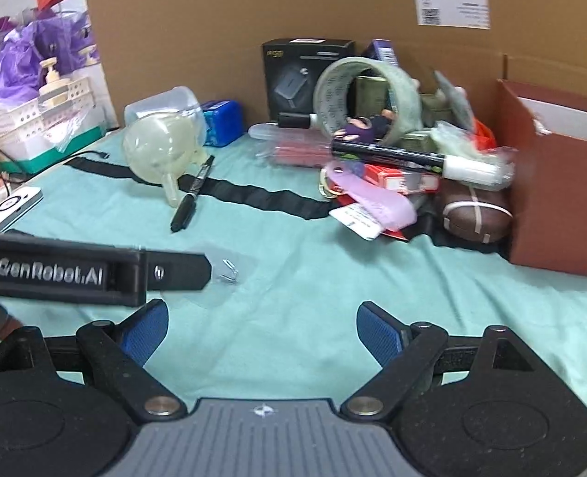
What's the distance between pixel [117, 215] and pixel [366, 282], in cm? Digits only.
26.3

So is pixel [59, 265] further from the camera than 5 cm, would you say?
yes

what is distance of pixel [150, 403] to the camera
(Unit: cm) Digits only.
5.5

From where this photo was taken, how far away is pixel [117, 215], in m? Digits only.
0.331

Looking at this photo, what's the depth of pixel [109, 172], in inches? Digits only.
16.9

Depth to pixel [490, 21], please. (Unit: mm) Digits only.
245

